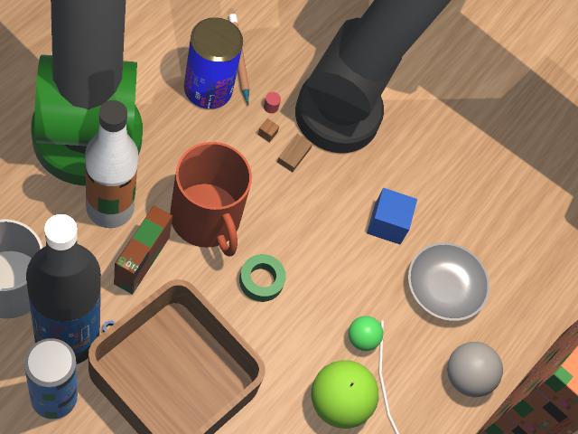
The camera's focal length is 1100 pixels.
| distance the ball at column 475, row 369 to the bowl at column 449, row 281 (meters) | 0.15 |
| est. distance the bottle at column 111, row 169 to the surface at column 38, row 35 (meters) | 0.33 |
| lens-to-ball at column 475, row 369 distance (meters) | 1.30 |
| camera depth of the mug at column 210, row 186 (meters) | 1.41 |
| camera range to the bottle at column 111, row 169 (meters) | 1.24 |
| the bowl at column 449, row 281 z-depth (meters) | 1.41 |
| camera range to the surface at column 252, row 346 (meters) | 1.33 |
